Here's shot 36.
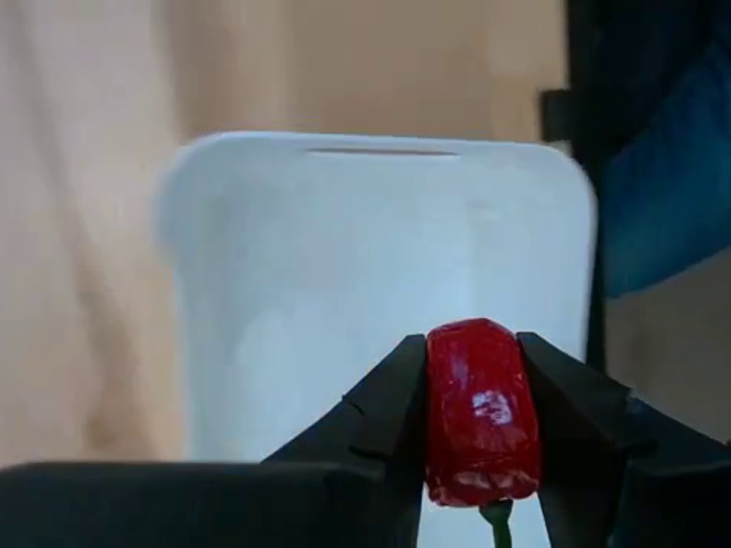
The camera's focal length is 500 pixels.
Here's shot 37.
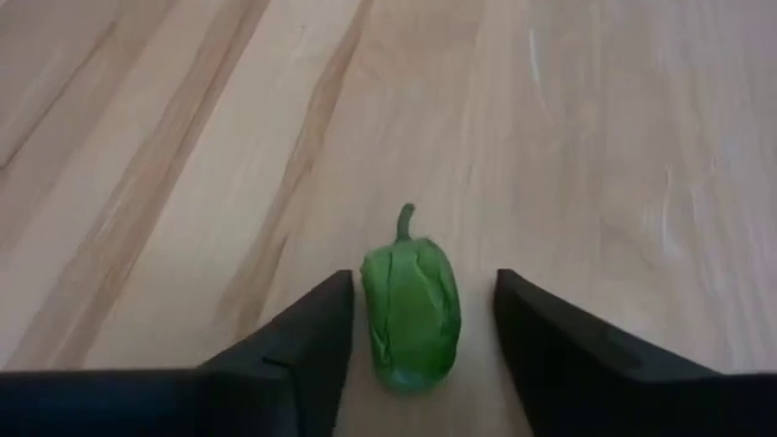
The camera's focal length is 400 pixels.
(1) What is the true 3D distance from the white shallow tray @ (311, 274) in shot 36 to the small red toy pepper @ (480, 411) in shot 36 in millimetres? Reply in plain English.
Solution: The segment joining the white shallow tray @ (311, 274) in shot 36 and the small red toy pepper @ (480, 411) in shot 36 has a length of 160 mm.
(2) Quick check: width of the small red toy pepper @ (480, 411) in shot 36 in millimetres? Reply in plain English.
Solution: The small red toy pepper @ (480, 411) in shot 36 is approximately 19 mm in width.
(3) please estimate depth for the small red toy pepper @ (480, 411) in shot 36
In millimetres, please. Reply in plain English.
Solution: From the look of it, the small red toy pepper @ (480, 411) in shot 36 is 82 mm from the camera.
